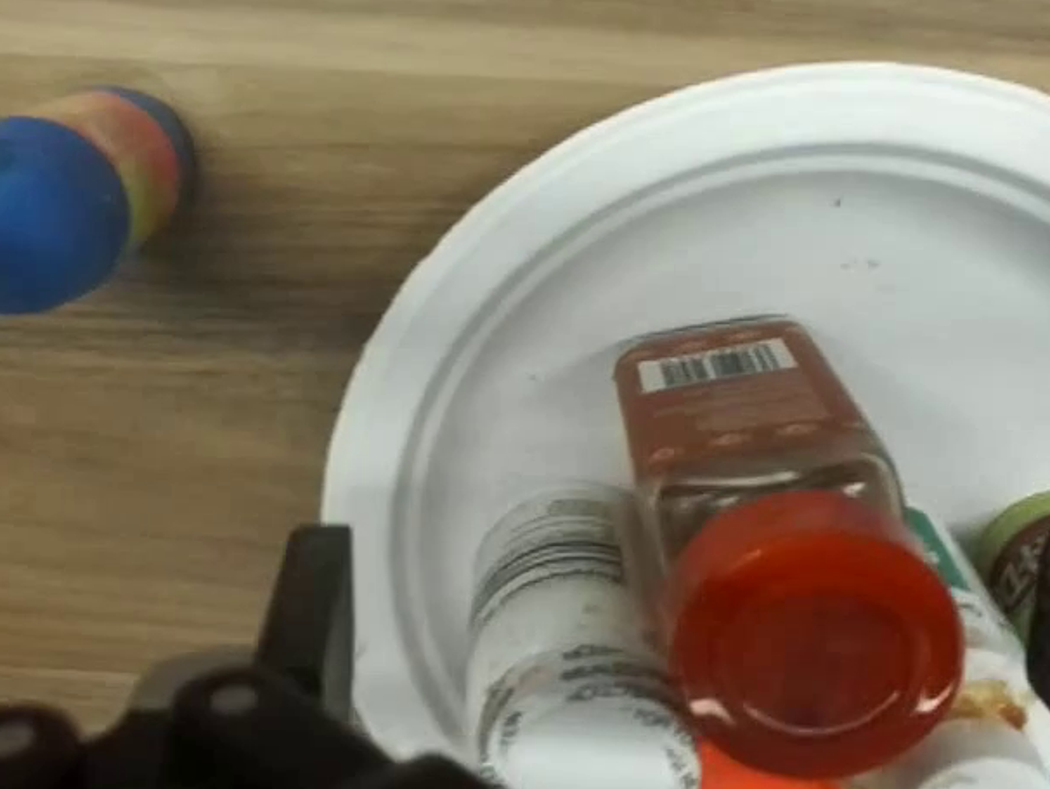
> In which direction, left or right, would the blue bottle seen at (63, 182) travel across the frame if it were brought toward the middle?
right
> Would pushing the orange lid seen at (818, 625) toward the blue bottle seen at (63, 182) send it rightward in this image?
no
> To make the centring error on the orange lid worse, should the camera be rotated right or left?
left
